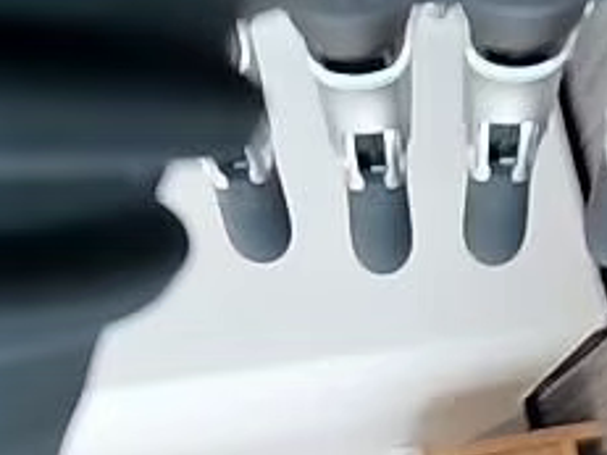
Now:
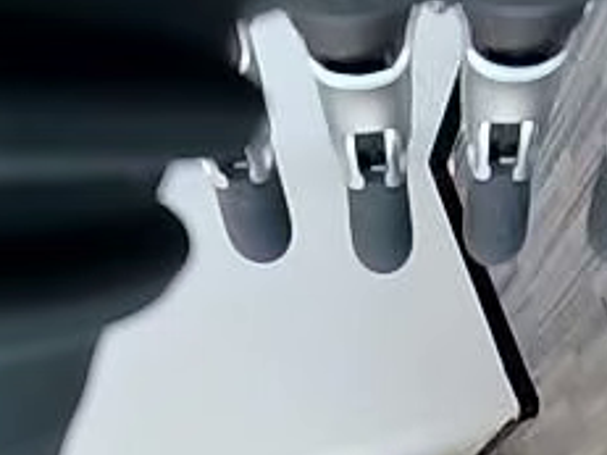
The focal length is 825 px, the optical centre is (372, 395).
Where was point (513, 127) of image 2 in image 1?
on the gripper
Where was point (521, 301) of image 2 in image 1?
out of view
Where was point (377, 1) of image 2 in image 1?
on the gripper
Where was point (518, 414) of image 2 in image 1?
out of view
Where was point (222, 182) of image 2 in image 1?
on the gripper
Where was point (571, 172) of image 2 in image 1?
out of view
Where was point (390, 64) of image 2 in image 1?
on the gripper
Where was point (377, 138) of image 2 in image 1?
on the gripper
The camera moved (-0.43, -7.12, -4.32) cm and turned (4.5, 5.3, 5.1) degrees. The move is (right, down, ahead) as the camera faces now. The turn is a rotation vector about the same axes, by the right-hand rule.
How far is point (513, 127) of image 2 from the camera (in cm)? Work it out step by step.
Match in image 1: it moves with the camera, so can't triangulate
Depth by eye ≈ 16.1 cm
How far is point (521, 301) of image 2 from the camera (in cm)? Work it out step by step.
Match in image 1: out of view, so can't triangulate
Depth by eye ≈ 143.9 cm
